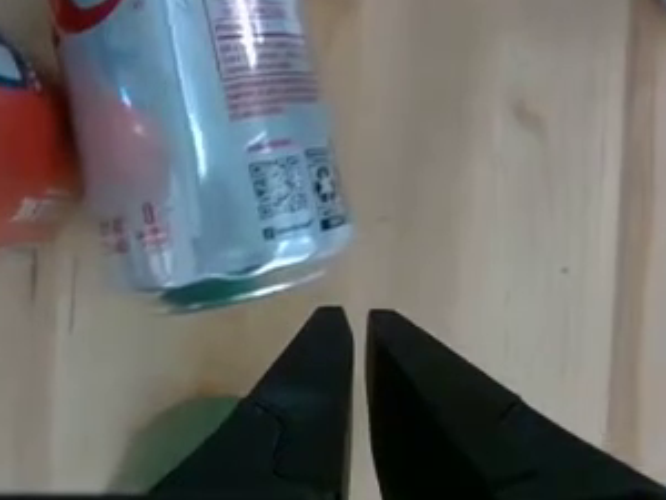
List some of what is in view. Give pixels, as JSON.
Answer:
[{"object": "green can", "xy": [174, 443]}]

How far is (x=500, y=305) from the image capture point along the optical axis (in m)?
0.234

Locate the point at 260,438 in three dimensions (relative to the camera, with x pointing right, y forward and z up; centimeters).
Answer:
(-0.7, 6.7, -1.7)

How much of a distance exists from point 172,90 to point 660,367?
0.181m

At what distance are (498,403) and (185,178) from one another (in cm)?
10.4

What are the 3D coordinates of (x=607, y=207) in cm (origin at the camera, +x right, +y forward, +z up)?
(8.9, 23.7, 1.4)

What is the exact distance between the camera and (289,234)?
6.52 inches

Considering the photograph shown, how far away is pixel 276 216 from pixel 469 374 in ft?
0.293

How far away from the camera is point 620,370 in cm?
24.0

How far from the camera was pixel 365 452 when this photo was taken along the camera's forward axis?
0.760 ft

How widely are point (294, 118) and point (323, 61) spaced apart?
0.063 metres

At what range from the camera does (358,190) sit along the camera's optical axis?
228 mm

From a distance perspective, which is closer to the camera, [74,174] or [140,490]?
[74,174]

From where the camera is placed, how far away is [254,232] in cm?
16.2

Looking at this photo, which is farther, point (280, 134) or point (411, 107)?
point (411, 107)

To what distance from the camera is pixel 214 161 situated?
0.526 feet

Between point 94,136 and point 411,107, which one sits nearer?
point 94,136

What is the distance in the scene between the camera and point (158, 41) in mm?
158
